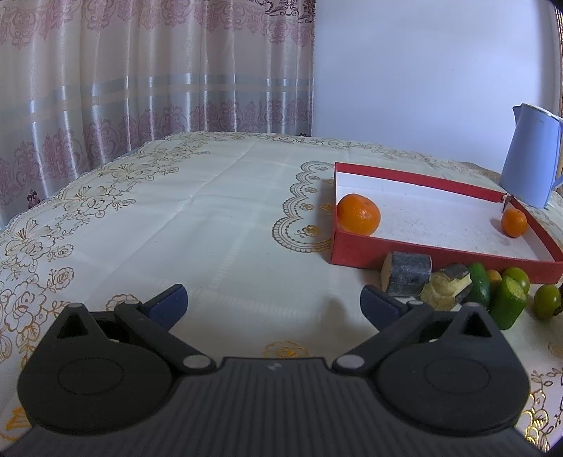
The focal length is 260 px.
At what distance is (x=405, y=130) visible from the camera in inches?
41.89

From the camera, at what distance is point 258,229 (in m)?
0.268

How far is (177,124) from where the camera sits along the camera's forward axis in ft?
2.649

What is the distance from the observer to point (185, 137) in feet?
2.003

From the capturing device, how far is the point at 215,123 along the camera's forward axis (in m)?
0.961

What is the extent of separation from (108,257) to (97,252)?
1.9 cm

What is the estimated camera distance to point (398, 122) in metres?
1.065

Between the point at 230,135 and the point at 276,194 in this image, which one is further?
the point at 230,135

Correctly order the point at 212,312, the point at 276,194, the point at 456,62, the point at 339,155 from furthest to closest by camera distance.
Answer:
the point at 456,62 → the point at 339,155 → the point at 276,194 → the point at 212,312

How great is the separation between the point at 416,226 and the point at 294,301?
0.619 ft

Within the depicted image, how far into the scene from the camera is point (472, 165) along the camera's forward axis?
1.933 feet

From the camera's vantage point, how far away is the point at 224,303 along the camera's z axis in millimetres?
179

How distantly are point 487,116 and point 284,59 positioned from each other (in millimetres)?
982

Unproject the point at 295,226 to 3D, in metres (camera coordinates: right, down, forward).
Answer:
(0.022, 0.003, 0.277)

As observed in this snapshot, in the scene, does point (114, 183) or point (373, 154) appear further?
point (373, 154)

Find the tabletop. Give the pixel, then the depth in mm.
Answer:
(218, 211), 297 mm

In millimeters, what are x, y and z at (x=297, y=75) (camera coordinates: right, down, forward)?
(116, -757, 1187)

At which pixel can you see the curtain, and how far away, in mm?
(155, 81), 708 mm

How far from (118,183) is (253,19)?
875mm
